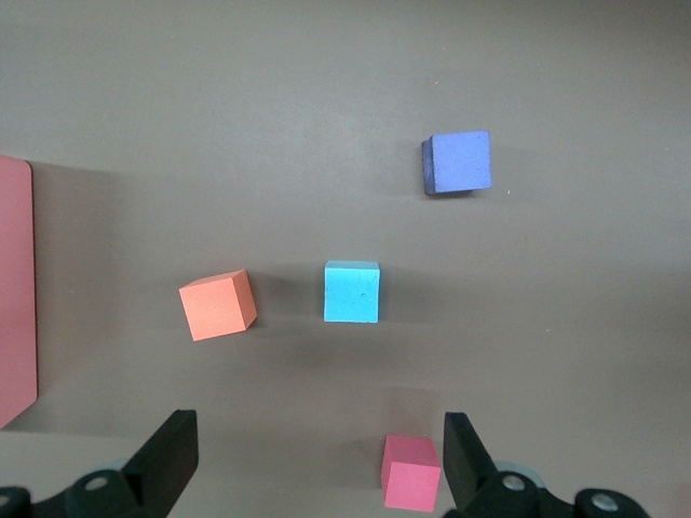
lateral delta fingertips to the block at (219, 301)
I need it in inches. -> Left: 5.0 in
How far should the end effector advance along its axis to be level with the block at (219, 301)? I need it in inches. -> 11.1 in
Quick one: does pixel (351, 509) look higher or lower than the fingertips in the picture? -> Lower
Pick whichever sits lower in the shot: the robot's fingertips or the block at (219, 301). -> The robot's fingertips
